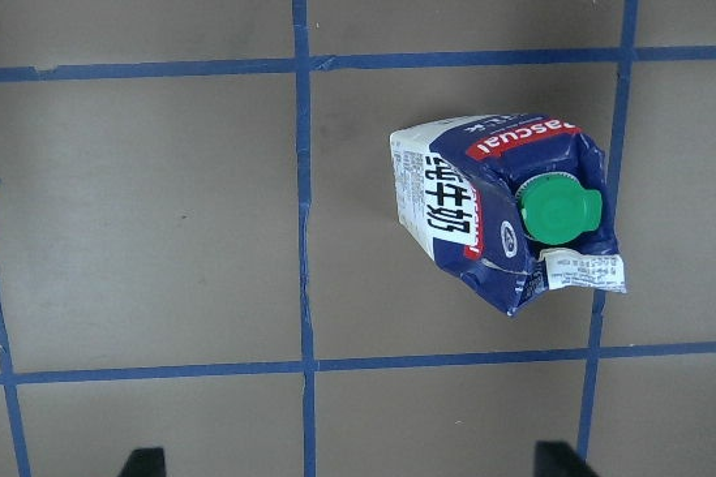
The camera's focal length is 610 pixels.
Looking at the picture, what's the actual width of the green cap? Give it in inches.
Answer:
That'd be about 1.4 inches.
